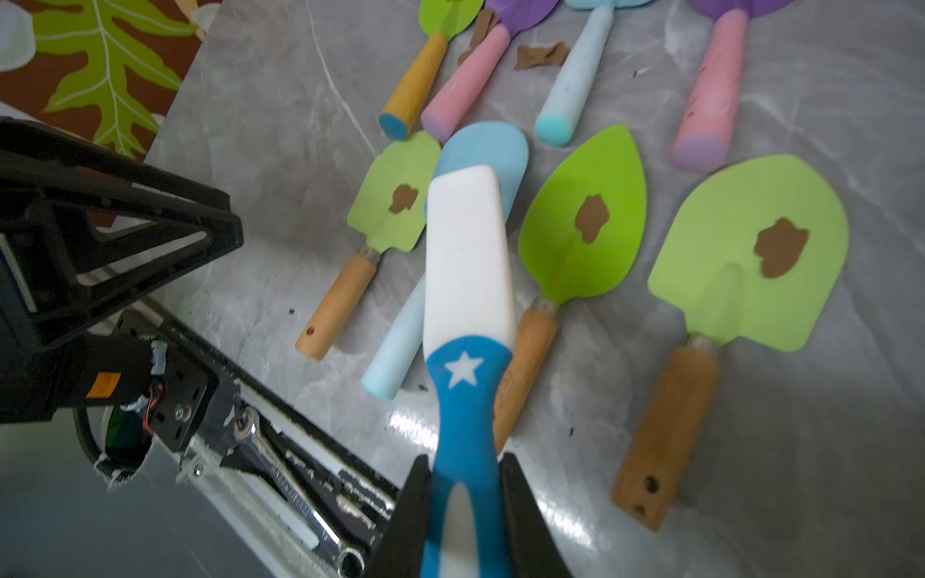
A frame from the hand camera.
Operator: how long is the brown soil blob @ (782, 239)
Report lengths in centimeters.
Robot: 3.1
